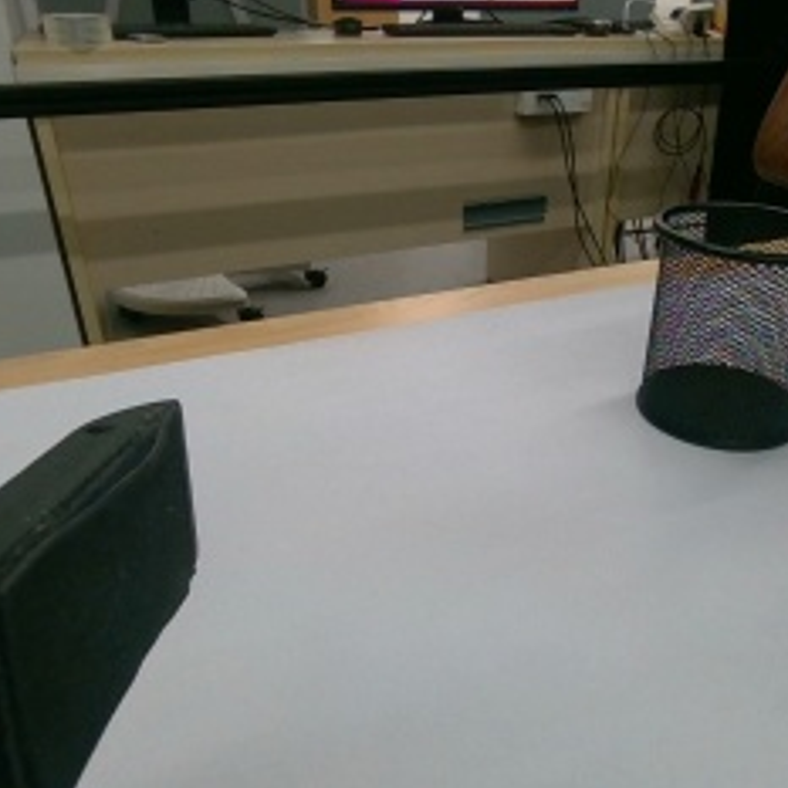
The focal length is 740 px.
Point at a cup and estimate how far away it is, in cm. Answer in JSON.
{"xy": [752, 258], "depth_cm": 30.4}
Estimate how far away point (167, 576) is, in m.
0.087
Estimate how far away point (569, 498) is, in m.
0.316
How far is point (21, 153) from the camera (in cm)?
120.4
